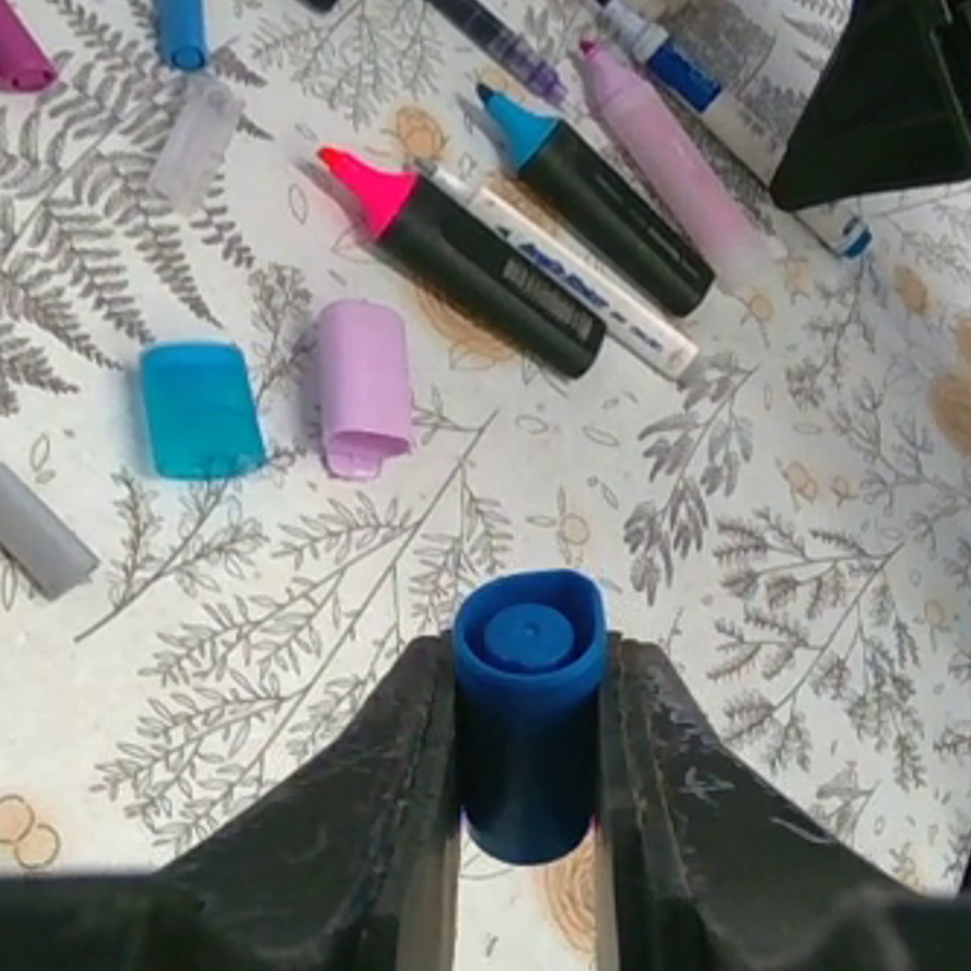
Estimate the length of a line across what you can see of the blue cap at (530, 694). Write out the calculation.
True span ~ 3.1 cm
Opposite edges: (530, 572), (530, 864)
Span in pixels = 864 - 572 = 292 px
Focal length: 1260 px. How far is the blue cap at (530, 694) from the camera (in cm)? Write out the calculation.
Distance = focal length * true span / span in pixels = 1260 * 3.1 / 292 = 13.4 cm
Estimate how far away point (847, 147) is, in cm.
43.6
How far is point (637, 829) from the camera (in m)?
0.088
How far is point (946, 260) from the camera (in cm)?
53.0
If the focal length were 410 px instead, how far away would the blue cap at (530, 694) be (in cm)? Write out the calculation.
Distance = focal length * true span / span in pixels = 410 * 3.1 / 292 = 4.4 cm
